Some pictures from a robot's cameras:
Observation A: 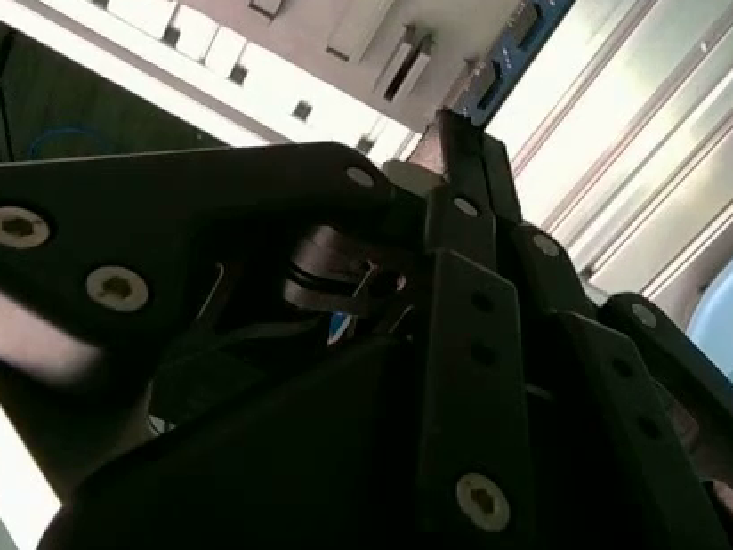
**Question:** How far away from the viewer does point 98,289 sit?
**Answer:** 3.0 inches

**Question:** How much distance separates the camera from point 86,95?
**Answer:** 49.7 inches

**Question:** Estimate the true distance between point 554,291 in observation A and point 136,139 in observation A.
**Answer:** 51.0 inches

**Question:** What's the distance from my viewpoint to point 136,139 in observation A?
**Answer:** 51.4 inches

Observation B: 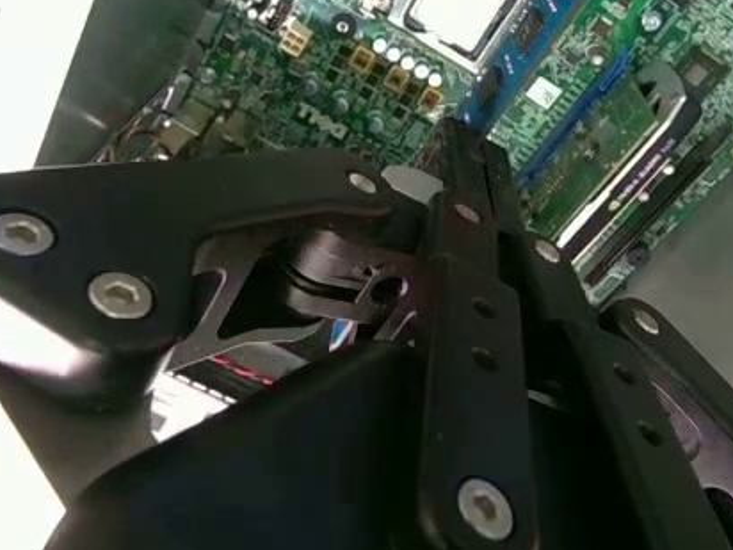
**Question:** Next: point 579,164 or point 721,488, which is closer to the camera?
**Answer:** point 721,488

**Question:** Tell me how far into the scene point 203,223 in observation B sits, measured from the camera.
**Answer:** 3.6 inches

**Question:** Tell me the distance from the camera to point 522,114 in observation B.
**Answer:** 12.9 inches

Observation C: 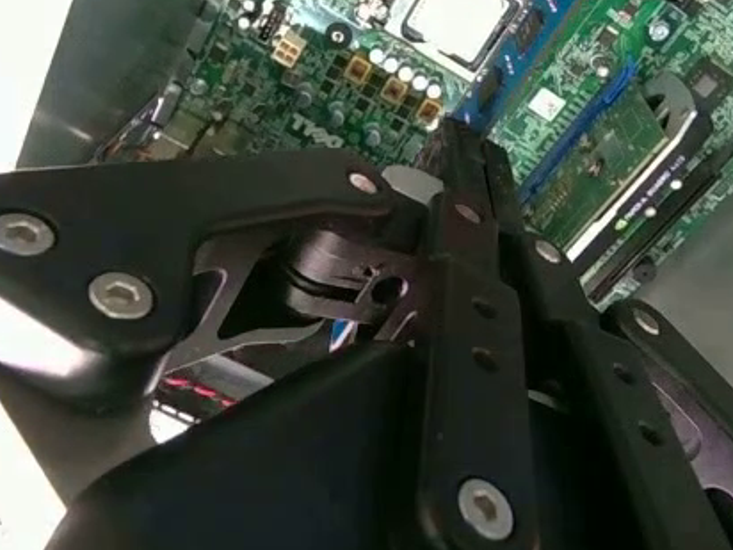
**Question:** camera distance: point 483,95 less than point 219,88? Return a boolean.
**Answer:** true

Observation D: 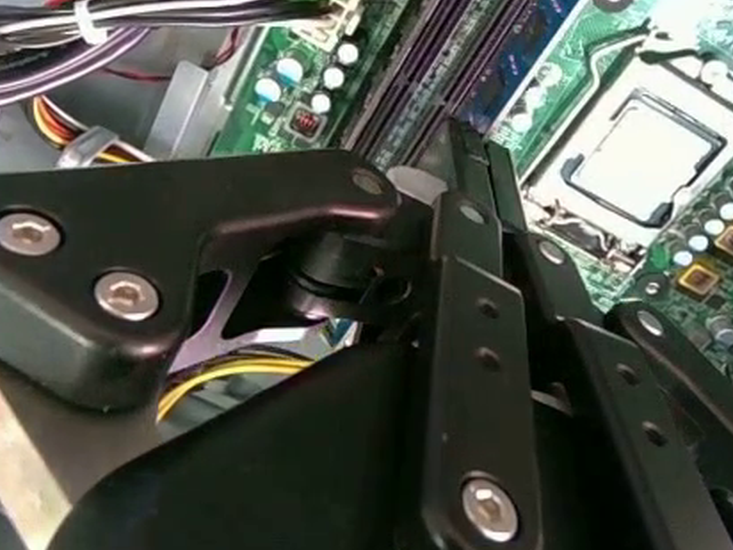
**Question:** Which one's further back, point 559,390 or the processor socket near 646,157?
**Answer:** the processor socket near 646,157

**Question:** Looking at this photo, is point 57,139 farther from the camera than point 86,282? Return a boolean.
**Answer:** true

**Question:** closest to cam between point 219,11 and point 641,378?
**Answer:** point 641,378

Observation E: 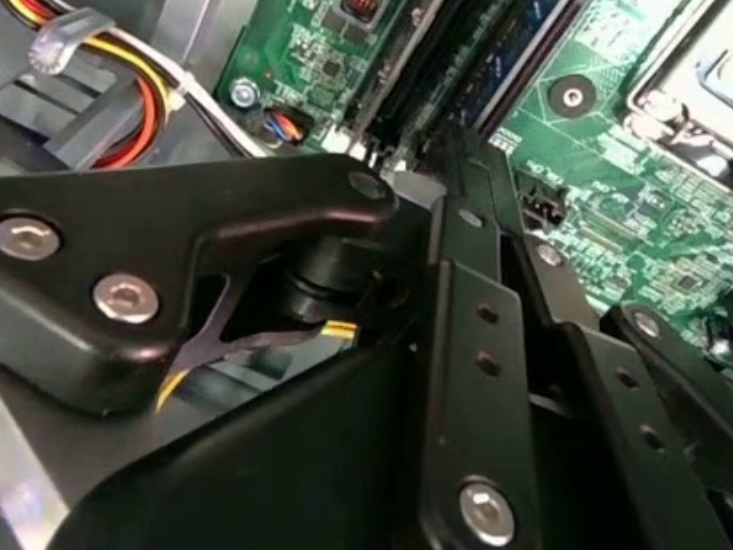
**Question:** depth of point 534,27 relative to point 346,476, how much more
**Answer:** 3.3 inches

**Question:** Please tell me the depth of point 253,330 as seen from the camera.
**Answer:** 4.3 inches

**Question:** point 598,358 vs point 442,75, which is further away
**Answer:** point 442,75

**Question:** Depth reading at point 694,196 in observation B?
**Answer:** 13.3 inches

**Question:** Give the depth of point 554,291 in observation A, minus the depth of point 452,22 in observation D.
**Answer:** -3.0 inches

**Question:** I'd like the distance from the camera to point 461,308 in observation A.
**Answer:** 3.7 inches

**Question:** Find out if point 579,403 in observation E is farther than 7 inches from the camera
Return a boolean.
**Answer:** false

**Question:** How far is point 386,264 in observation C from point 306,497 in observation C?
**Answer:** 2.2 inches

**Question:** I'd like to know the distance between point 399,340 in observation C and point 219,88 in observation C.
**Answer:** 9.9 inches

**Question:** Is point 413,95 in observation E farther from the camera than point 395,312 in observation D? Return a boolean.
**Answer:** true

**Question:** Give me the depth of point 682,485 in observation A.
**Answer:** 3.2 inches

